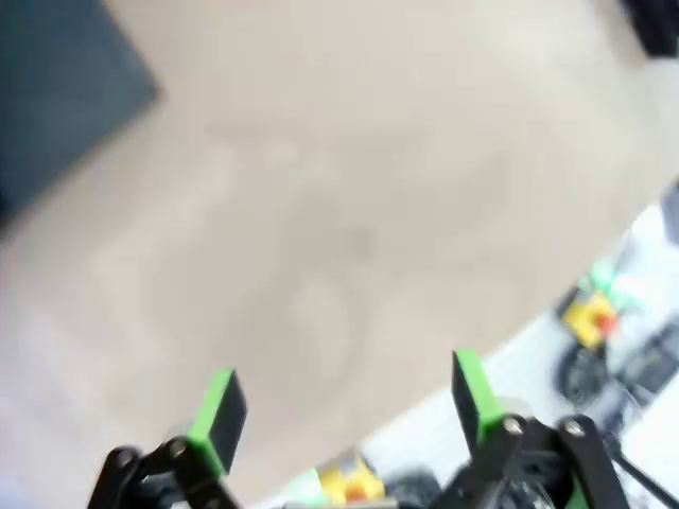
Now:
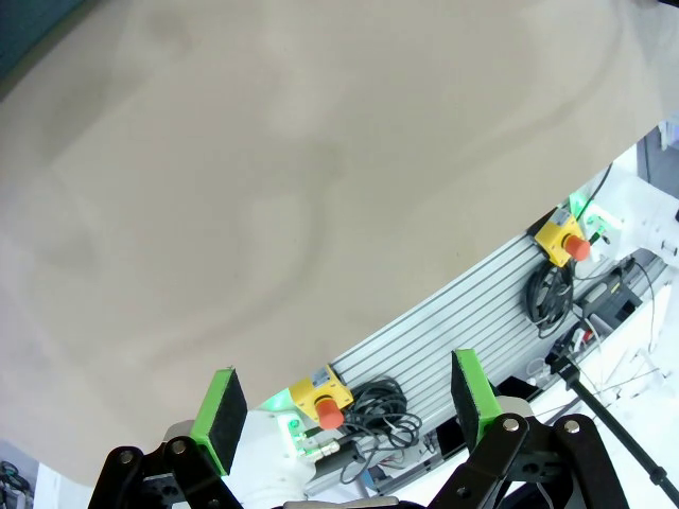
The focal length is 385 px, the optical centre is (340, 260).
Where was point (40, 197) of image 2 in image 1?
[81, 289]
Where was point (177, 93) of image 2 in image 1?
[199, 205]
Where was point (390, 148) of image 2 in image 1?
[396, 248]
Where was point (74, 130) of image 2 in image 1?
[111, 233]
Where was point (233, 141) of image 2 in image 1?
[250, 248]
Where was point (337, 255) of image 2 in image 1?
[353, 350]
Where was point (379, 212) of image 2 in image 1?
[390, 309]
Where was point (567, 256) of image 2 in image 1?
[596, 335]
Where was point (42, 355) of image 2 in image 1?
[77, 430]
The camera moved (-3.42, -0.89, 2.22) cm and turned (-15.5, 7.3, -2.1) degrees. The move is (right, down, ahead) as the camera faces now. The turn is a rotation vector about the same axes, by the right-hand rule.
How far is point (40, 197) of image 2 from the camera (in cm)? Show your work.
In image 1: (81, 289)
Lens distortion: too large to triangulate
Estimated depth: about 23.6 cm
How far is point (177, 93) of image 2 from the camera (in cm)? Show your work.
In image 1: (199, 205)
Lens distortion: too large to triangulate
Estimated depth: about 24.3 cm
